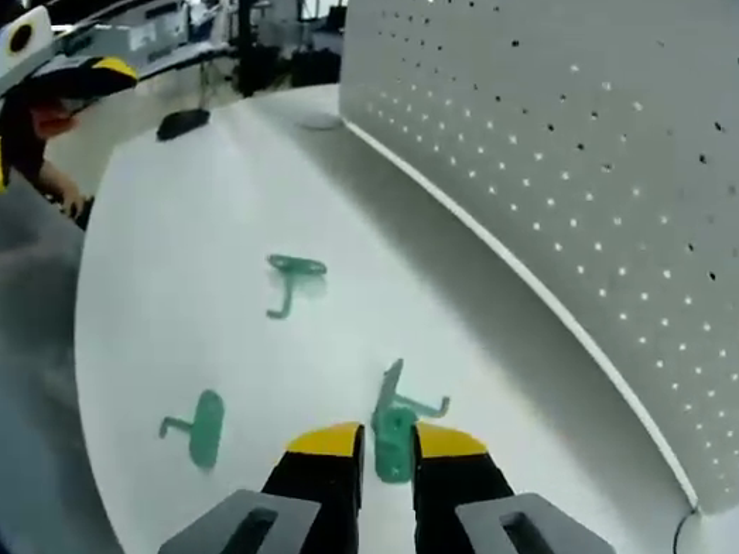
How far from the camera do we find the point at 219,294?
8.08 inches

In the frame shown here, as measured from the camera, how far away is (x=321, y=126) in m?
0.400

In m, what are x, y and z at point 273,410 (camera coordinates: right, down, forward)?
(-0.057, 0.078, 0.157)

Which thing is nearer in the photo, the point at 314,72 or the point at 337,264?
the point at 337,264

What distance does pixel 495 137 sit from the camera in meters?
0.213

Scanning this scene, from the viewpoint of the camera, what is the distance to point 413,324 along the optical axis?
20.5cm

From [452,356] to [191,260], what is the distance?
0.221 m

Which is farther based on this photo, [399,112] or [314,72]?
[314,72]

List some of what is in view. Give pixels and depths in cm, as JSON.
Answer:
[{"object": "pegboard", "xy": [608, 147], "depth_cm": 13.4}, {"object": "green hook", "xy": [393, 423], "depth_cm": 15.0}]

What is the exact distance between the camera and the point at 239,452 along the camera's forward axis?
0.138 meters

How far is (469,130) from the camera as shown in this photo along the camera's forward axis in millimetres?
232

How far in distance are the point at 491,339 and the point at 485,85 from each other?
20.4 cm

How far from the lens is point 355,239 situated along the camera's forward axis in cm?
25.3

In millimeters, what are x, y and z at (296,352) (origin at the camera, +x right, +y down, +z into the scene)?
(-47, 48, 183)

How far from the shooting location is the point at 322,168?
32.4 centimetres

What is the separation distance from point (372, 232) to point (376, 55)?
0.745 feet

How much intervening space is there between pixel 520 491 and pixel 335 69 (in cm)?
268.9

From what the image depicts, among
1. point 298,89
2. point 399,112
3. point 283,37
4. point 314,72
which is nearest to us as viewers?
point 399,112
